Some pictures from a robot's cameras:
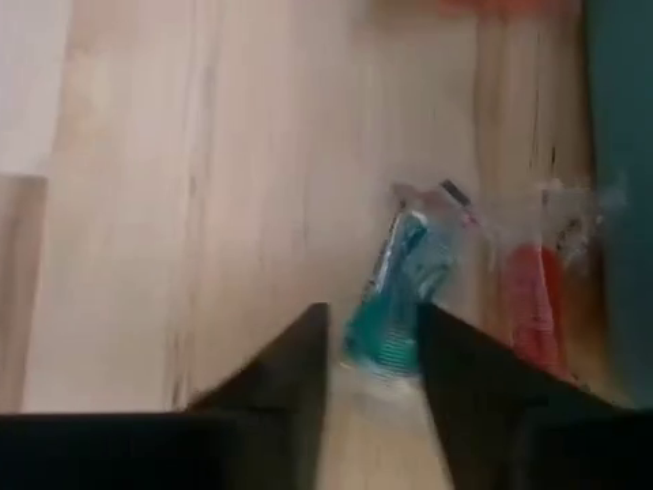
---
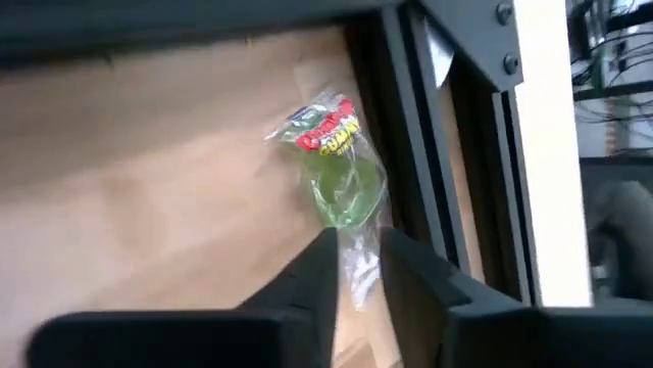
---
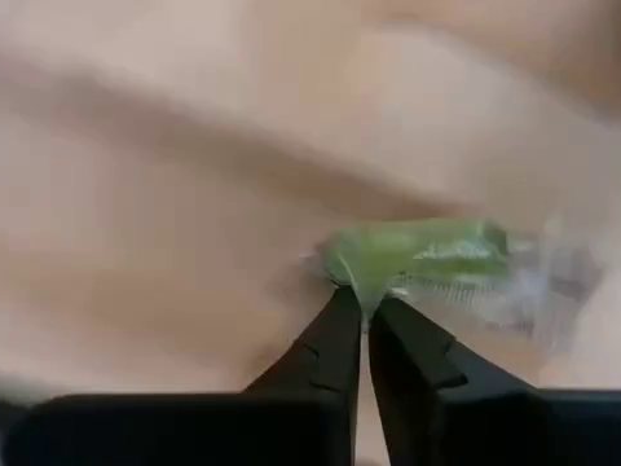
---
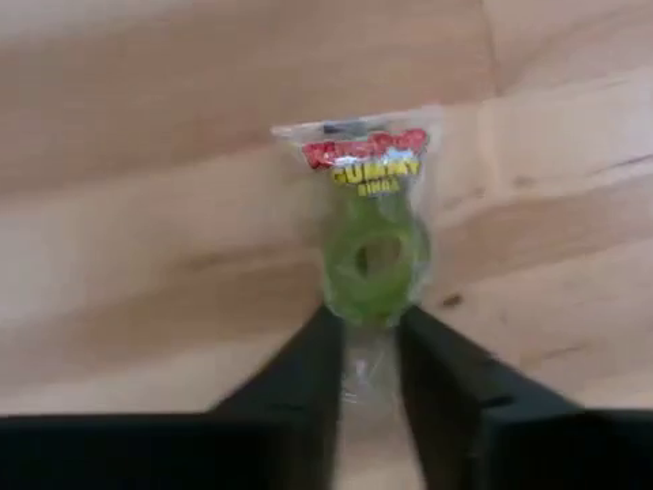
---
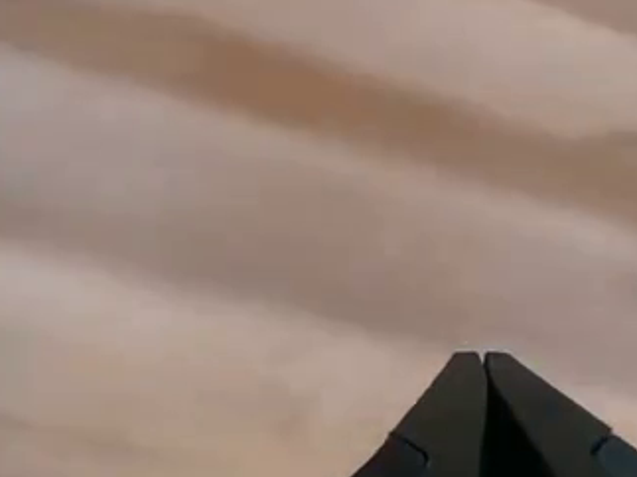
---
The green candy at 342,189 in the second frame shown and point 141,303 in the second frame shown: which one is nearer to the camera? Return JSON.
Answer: {"value": "point 141,303 in the second frame shown"}
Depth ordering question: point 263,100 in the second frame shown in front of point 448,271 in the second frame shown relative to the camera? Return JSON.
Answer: {"value": false}
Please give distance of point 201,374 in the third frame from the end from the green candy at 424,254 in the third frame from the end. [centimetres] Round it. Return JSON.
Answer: {"value_cm": 8}
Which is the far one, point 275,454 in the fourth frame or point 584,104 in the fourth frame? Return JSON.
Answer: {"value": "point 584,104 in the fourth frame"}
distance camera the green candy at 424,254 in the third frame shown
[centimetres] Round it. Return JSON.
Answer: {"value_cm": 11}
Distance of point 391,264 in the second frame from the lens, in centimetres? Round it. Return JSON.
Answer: {"value_cm": 10}
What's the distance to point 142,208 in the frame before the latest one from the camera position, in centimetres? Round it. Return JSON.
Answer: {"value_cm": 10}
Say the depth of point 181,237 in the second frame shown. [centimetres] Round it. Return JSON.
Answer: {"value_cm": 10}
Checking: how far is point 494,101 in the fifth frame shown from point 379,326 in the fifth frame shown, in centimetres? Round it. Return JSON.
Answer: {"value_cm": 6}
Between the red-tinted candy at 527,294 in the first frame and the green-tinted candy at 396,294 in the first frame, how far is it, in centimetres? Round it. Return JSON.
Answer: {"value_cm": 4}
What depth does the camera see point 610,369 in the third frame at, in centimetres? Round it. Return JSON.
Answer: {"value_cm": 14}
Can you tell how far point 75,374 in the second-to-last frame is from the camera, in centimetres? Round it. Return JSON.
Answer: {"value_cm": 11}
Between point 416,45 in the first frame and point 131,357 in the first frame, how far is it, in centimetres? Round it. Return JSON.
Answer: {"value_cm": 12}
